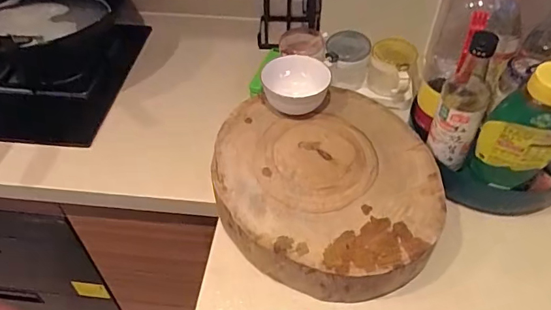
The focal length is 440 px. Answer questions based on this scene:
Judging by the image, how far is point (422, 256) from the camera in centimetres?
57.1

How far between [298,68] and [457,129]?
26.2 centimetres

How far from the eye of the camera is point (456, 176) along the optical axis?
27.16 inches

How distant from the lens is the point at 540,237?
672 millimetres

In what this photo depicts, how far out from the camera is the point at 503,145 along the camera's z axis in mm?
587

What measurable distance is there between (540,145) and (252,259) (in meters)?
0.406

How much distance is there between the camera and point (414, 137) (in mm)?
697

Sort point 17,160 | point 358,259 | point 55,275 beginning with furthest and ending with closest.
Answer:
point 55,275 → point 17,160 → point 358,259

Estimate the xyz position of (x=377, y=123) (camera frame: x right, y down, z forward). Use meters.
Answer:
(0.167, -0.050, 0.726)

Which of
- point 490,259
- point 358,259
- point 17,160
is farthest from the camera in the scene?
point 17,160

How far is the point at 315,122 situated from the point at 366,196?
0.161 m

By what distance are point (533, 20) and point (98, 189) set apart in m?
0.761

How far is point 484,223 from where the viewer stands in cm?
69.0

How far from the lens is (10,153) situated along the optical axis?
0.765 metres

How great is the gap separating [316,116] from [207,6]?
1.500ft

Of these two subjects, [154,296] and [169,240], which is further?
[154,296]

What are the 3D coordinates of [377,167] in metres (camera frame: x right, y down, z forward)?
(0.150, 0.018, 0.658)

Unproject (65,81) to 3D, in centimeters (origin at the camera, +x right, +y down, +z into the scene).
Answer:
(-40.5, -14.2, 85.6)

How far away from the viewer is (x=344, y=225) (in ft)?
1.944

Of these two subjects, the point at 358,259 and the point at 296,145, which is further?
the point at 296,145

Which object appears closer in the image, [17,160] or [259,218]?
[259,218]

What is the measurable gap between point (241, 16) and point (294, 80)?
375 mm

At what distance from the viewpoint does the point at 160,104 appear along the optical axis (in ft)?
2.681
